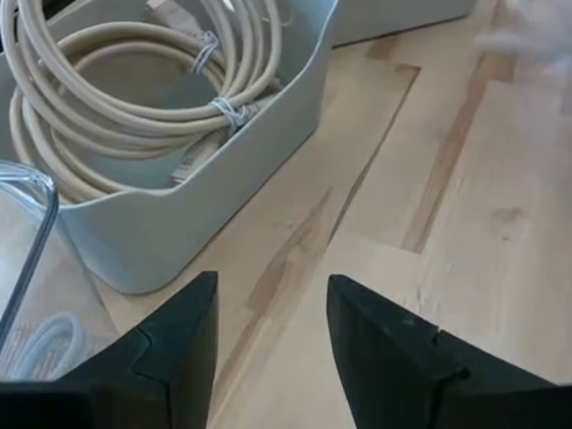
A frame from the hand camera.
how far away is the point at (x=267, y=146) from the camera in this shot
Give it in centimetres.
23.9
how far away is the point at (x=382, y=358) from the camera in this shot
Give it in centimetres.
7.7
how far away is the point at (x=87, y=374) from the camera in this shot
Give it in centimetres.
5.8
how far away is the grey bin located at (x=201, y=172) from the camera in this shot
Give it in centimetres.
19.4
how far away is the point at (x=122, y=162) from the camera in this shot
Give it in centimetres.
26.1
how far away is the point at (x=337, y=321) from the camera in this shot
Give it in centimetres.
9.9
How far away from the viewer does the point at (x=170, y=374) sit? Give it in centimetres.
6.0
